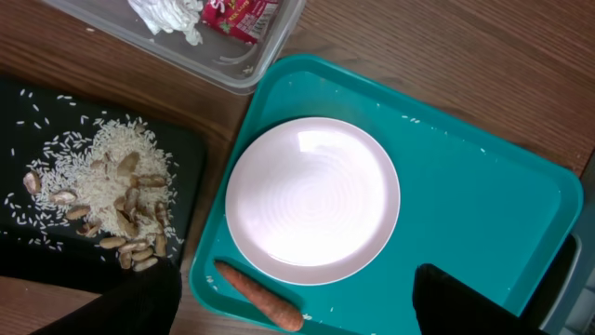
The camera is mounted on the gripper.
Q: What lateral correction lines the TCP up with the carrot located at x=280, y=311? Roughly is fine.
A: 0.02 m left or so.
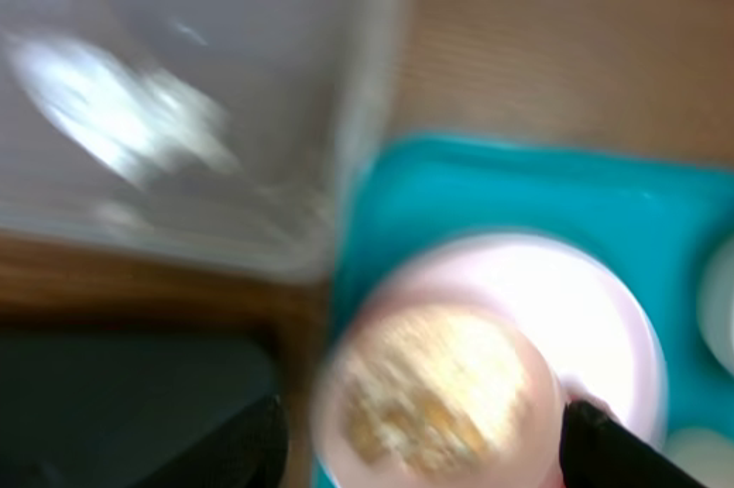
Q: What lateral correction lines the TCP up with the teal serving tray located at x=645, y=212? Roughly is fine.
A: 0.13 m right or so.
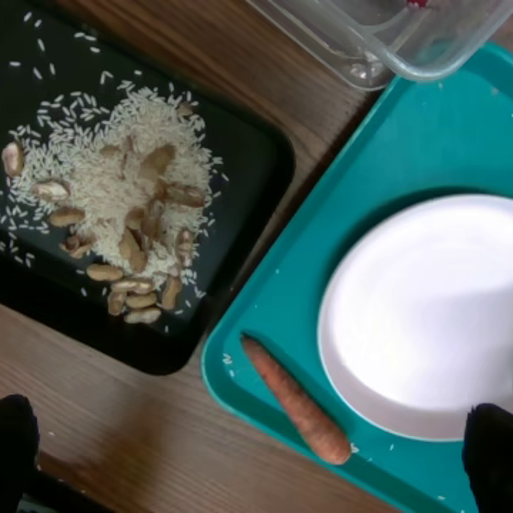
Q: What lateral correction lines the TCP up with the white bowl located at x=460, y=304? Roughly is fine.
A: 0.15 m right or so.
